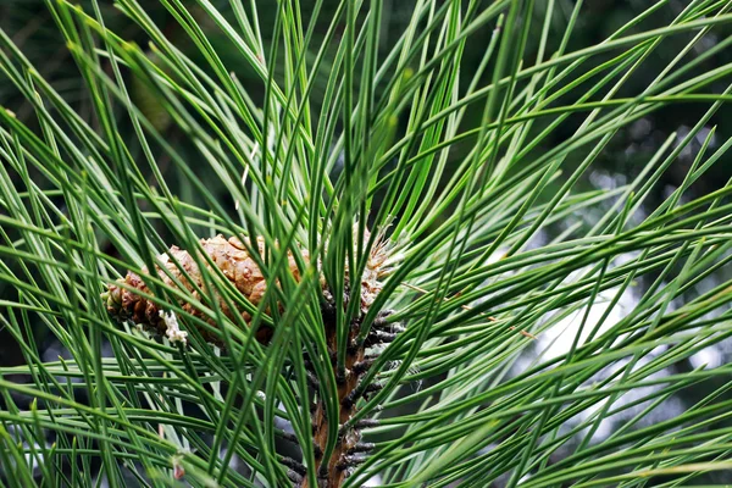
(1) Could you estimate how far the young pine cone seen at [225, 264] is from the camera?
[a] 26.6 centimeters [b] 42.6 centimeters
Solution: b
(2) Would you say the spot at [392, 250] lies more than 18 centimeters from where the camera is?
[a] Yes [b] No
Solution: a
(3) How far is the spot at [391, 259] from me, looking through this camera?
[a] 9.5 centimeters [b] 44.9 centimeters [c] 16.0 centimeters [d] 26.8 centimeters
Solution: b
